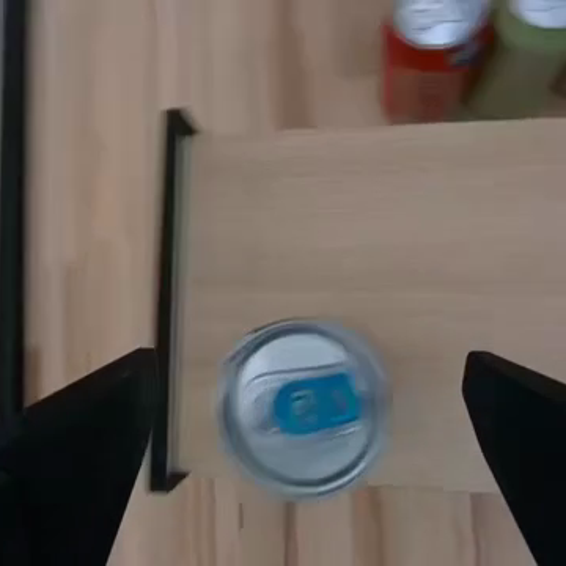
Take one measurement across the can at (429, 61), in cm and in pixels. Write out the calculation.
True size ≈ 5.8 cm
Edge pixels: (384, 61), (478, 61)
Apparent size = 478 − 384 = 94 px
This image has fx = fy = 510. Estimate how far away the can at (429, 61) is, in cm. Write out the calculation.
Depth = focal length × true size / apparent size = 510 × 5.8 / 94 = 31.5 cm
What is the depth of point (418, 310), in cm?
26.5
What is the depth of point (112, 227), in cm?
44.7
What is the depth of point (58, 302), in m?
0.447
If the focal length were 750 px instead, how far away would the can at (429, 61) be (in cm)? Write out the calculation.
Depth = focal length × true size / apparent size = 750 × 5.8 / 94 = 46.3 cm
